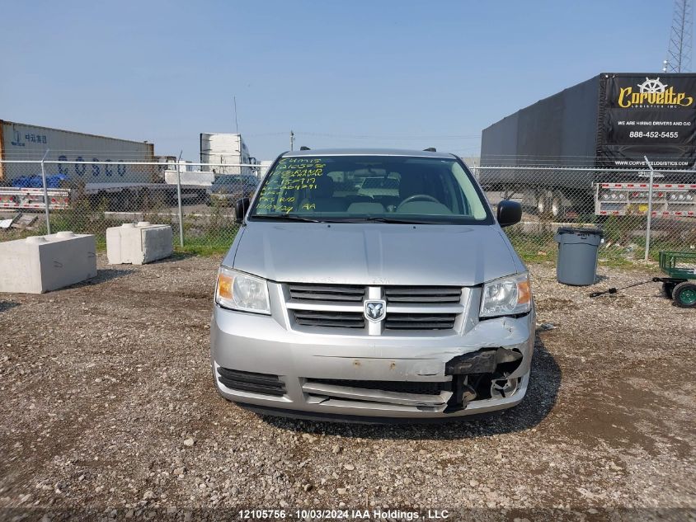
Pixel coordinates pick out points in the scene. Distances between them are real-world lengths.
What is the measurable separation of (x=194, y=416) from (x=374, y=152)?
2641mm

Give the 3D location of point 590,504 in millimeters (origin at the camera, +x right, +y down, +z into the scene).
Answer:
(1211, 1213, 2681)

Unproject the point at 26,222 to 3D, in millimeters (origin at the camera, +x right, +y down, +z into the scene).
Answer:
(-8248, -996, 13799)

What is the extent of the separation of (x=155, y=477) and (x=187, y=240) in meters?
9.36

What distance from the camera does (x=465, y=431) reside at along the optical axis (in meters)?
3.42

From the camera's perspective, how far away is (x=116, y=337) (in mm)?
5276

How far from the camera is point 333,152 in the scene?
4.82 m

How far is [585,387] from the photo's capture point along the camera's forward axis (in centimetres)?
421

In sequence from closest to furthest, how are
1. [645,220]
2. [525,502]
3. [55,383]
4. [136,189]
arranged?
[525,502], [55,383], [645,220], [136,189]

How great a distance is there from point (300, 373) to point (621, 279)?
7.46 metres

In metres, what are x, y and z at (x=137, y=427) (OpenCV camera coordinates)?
(-1.34, 1.06, 3.42)

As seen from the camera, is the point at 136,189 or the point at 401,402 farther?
the point at 136,189

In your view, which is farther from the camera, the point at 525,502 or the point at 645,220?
the point at 645,220

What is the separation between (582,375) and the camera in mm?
4466

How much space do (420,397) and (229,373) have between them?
1.07 metres

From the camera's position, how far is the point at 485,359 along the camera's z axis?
288 cm

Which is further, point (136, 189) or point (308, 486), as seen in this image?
point (136, 189)

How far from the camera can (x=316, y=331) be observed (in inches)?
112

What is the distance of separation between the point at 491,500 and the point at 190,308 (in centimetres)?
471

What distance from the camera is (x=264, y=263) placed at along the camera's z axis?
3.15 m

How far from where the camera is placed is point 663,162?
12.6 metres

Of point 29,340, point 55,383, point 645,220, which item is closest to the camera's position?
point 55,383

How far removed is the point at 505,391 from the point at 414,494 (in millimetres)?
777
